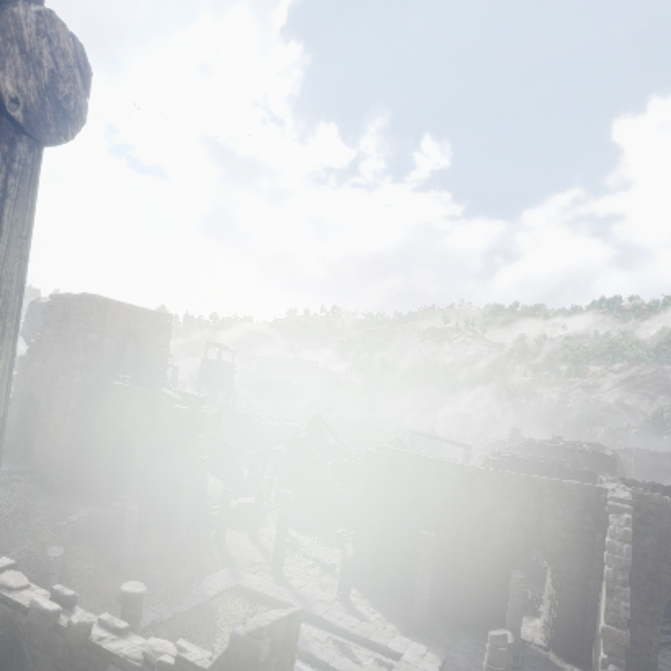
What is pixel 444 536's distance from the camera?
83.3ft

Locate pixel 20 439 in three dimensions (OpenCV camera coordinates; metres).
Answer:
(-18.37, 6.09, 28.21)

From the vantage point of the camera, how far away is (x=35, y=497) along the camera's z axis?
23.5 m

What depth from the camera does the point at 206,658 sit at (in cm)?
731

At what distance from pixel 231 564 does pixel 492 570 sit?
11.8 meters

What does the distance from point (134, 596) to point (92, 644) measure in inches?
134

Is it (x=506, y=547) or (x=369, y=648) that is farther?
(x=506, y=547)

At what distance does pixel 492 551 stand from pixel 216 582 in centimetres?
1229

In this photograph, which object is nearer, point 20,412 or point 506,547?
point 506,547

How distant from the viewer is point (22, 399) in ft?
92.5

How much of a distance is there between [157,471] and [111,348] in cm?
751

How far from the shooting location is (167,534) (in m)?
25.3

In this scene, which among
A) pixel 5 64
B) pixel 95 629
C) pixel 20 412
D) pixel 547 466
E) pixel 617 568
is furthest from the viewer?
pixel 547 466

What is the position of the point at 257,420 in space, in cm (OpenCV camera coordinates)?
(-991, 1034, 6301)

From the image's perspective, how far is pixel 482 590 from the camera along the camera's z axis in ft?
80.3

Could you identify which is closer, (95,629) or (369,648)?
(95,629)

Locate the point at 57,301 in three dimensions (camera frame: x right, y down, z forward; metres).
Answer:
(-16.12, -1.97, 28.25)

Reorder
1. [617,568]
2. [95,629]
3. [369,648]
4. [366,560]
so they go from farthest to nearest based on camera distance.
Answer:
1. [366,560]
2. [369,648]
3. [617,568]
4. [95,629]

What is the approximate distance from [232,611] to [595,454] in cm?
4603

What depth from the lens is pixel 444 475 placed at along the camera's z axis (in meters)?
25.8

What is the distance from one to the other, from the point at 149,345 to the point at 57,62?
3075cm

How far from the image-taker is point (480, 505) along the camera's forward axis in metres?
25.1

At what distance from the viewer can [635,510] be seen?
22.6m
